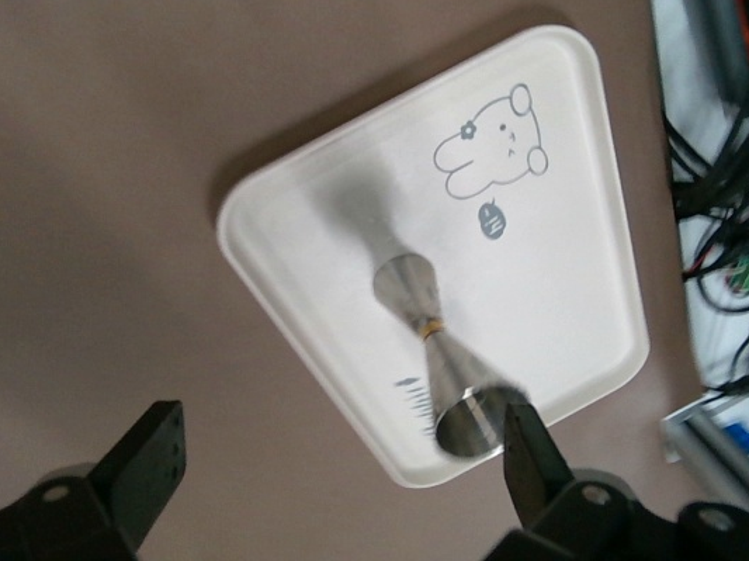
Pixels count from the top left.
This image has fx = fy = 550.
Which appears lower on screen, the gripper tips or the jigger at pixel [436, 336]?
In the photo, the gripper tips appear lower than the jigger at pixel [436, 336].
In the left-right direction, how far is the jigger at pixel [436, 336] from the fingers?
From here, 39 millimeters right.
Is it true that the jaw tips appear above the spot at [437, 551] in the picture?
Yes.
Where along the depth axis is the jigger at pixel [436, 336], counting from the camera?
Around 275 millimeters.
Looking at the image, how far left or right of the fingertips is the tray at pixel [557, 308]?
Something like 137 millimeters right.
